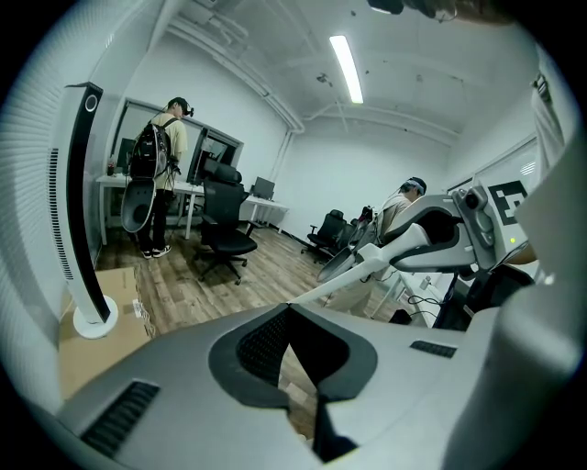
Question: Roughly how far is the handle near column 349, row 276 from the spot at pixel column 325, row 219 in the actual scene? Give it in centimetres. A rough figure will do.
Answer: Around 321 cm, point to point.

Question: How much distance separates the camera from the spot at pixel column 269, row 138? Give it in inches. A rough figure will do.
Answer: It's roughly 120 in from the lens.

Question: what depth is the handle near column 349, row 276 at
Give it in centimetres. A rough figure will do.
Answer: Depth: 19 cm.

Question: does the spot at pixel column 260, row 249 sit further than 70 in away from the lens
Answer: yep

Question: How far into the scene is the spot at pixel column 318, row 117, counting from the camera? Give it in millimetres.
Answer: Around 3240 mm.

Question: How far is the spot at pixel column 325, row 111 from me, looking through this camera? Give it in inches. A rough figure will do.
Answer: The camera is 113 in from the spot at pixel column 325, row 111.

